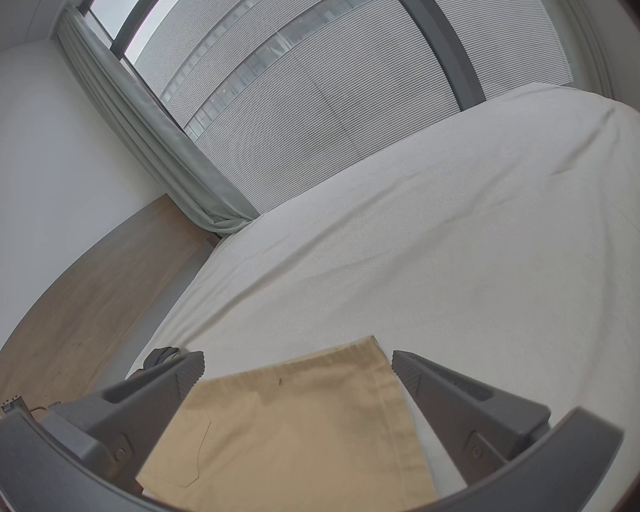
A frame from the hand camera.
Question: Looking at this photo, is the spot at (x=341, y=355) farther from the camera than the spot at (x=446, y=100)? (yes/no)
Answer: no

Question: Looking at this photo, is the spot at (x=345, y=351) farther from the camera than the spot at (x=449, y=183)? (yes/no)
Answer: no

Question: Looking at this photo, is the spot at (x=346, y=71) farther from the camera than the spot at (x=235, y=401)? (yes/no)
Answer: yes

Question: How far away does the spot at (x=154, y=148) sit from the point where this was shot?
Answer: 80.9 cm

